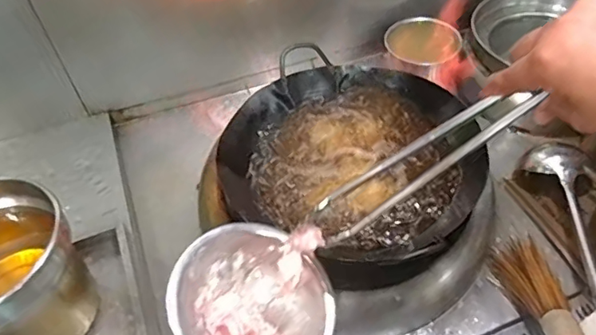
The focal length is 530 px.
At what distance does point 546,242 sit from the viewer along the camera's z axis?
3.147 feet

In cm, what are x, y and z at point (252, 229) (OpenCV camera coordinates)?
(-4.9, 6.8, 59.8)

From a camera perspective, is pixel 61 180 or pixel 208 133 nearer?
pixel 61 180

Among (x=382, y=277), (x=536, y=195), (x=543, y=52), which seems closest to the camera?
(x=543, y=52)

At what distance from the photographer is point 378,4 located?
1215 mm

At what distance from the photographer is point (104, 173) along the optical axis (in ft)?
3.64

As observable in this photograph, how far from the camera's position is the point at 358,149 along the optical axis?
0.94 m

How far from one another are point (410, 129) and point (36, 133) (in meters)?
0.80

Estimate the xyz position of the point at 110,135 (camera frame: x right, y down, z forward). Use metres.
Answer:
(-0.394, -0.067, 1.181)

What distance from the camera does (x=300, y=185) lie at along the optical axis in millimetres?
898

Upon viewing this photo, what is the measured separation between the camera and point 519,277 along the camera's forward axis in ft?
2.86

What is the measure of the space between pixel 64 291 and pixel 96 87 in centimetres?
51.8

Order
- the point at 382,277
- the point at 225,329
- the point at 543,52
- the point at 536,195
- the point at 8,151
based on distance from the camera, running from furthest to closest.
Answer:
1. the point at 8,151
2. the point at 536,195
3. the point at 382,277
4. the point at 225,329
5. the point at 543,52

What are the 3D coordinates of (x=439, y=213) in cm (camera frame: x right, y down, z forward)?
(22.7, 7.4, 83.4)

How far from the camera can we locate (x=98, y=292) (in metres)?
0.92

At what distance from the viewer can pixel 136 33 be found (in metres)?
1.15

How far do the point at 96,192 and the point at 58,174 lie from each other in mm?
96

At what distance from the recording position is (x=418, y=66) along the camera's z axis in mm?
1202

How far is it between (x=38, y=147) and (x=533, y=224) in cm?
101.7

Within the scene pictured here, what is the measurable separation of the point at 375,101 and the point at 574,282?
492 millimetres

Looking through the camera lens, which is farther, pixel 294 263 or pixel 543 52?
pixel 294 263

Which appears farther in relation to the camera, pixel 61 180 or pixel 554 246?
pixel 61 180

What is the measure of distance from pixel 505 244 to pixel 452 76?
0.37 meters
